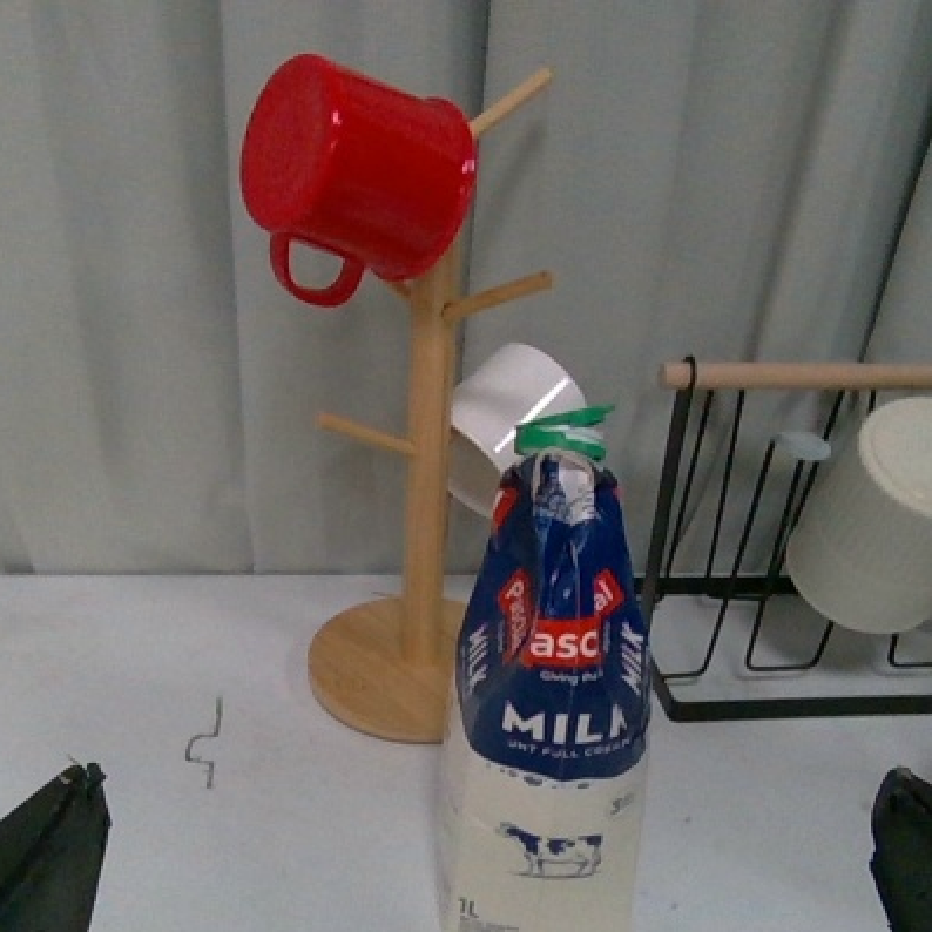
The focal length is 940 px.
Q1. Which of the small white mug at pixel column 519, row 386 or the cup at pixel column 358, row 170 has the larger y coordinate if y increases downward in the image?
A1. the small white mug

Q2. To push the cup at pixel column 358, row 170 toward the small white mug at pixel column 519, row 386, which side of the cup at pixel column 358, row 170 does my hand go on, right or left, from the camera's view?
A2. left

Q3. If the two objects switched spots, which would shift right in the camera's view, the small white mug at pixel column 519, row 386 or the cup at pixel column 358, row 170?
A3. the cup

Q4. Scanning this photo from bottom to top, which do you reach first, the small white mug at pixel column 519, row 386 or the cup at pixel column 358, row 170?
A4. the small white mug

